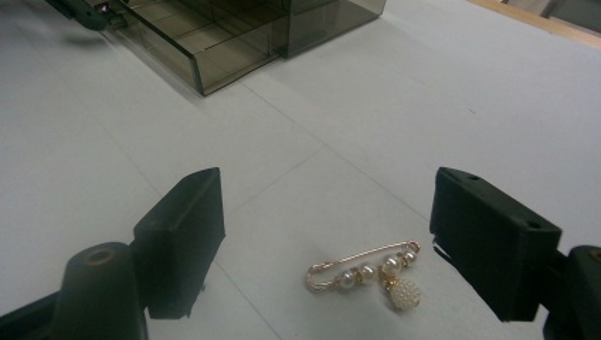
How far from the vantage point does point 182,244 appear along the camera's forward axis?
69mm

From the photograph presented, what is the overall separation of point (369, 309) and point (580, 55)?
1.060 feet

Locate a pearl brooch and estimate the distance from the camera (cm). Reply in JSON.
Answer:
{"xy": [372, 275], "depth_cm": 13.4}

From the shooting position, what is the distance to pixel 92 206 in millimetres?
152

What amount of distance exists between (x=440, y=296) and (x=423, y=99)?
143 millimetres

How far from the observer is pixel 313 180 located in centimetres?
17.3

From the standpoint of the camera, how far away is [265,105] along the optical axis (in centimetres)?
21.0

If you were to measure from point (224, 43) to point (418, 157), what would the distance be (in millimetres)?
143

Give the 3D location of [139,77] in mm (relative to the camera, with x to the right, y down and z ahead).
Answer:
(-115, -66, 219)

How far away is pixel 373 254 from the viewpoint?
0.483ft

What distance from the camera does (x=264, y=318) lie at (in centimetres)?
12.6

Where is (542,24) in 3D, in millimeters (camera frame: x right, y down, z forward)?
(299, -179, 378)

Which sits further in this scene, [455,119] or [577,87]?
[577,87]

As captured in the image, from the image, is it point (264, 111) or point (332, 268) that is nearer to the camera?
point (332, 268)

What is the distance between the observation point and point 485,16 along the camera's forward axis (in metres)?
0.323

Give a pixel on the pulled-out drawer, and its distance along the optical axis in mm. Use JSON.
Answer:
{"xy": [201, 38], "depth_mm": 256}

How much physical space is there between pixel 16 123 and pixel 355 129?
20.6 cm

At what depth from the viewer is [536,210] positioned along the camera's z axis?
0.565 ft

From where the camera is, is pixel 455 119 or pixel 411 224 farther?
pixel 455 119
